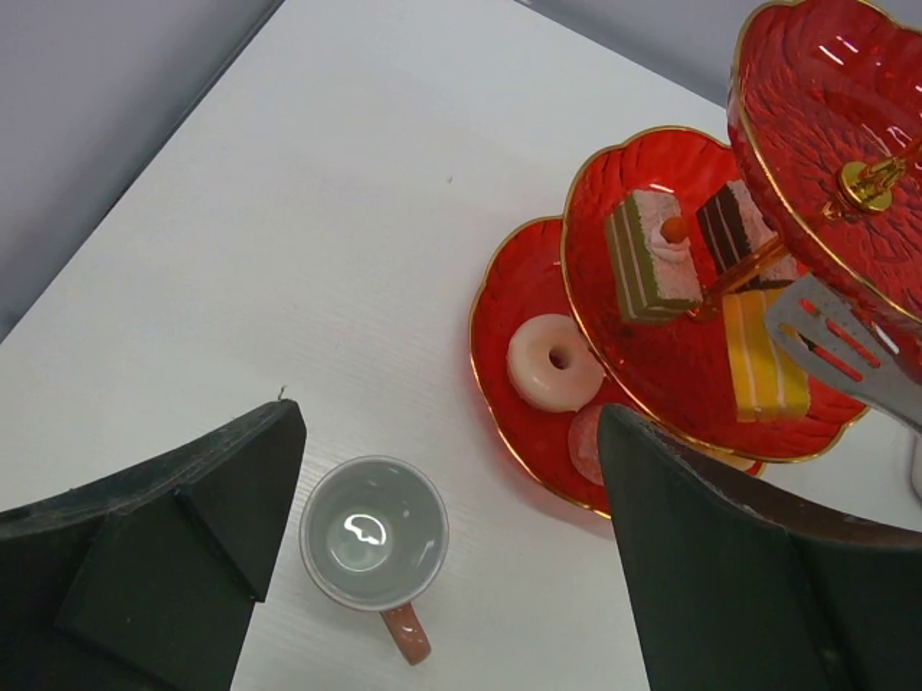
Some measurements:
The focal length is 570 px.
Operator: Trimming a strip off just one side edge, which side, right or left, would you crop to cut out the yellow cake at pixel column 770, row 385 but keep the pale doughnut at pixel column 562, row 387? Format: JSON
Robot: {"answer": "right"}
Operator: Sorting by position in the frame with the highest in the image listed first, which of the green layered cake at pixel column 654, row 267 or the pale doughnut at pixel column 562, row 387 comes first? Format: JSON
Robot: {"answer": "the green layered cake"}
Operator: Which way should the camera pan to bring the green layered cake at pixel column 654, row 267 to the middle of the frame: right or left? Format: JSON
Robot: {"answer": "right"}
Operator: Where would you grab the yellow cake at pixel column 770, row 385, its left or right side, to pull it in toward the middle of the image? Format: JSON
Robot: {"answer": "left"}
